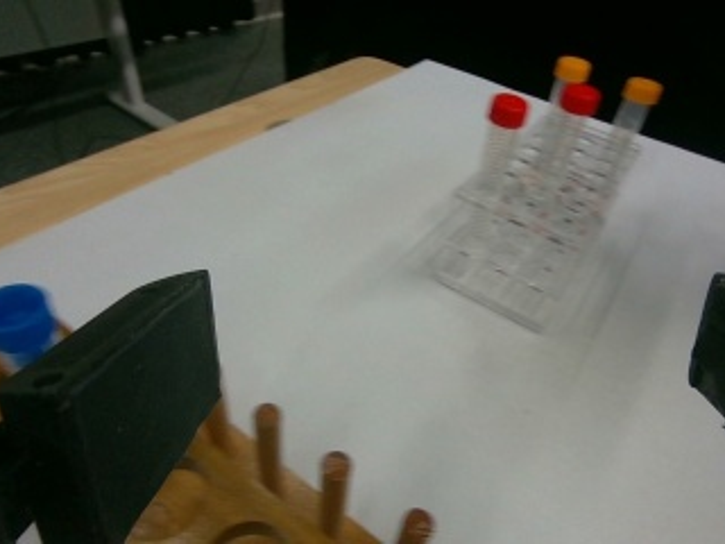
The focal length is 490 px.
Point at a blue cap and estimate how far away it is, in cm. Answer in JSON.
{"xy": [12, 316], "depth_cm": 12.7}
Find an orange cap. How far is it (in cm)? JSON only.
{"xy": [642, 89], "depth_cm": 32.6}
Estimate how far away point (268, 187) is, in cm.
39.3
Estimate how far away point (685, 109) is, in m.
0.811
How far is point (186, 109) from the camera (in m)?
1.765
